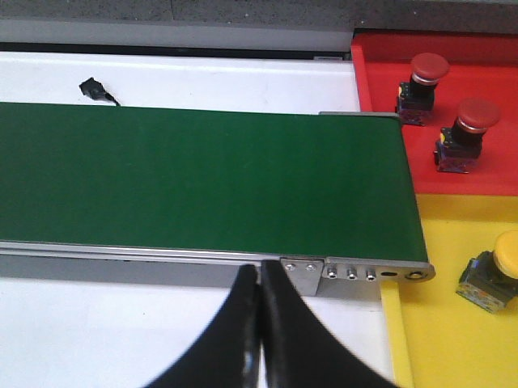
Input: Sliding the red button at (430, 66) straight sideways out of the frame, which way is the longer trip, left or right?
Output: left
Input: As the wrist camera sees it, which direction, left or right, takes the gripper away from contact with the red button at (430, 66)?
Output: left
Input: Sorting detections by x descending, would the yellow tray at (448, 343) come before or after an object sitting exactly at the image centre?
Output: before
